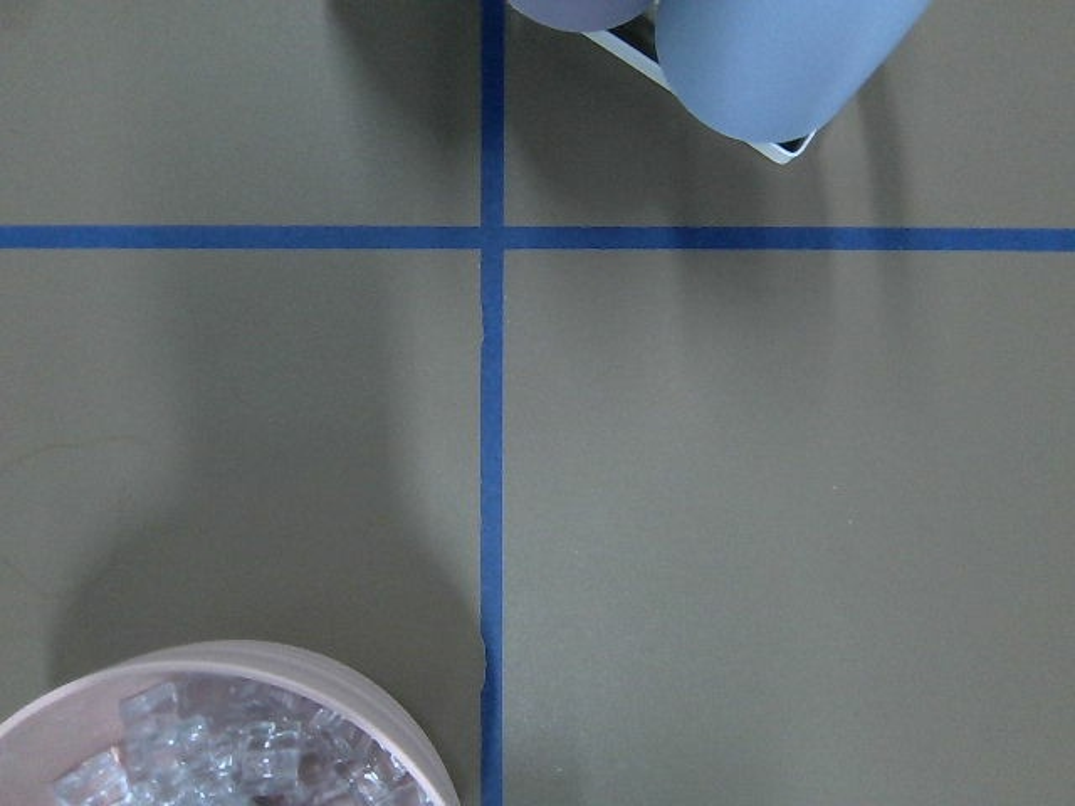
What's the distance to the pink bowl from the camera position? 12 in
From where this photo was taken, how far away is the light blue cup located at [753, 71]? 10 in
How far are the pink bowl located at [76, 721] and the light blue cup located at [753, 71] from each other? 14 in
